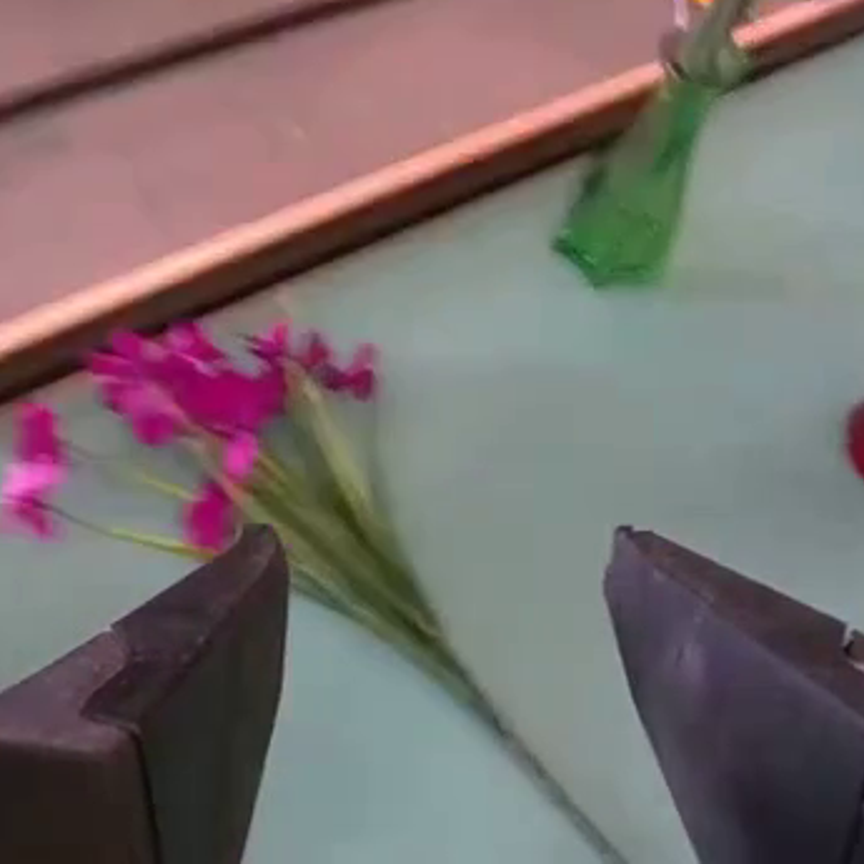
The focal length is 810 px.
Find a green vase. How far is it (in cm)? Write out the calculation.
Pixel: (619, 226)
Opposite edges: (598, 164), (685, 195)
Size in the image = sqrt((685 - 598)**2 + (195 - 164)**2) = 92 px
Real size ~ 4.6 cm
Distance from the camera = focal length * real size / size in the image = 810 * 4.6 / 92 = 40.5 cm
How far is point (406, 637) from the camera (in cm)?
34.3
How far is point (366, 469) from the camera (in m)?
0.38
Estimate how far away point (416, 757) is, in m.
0.33
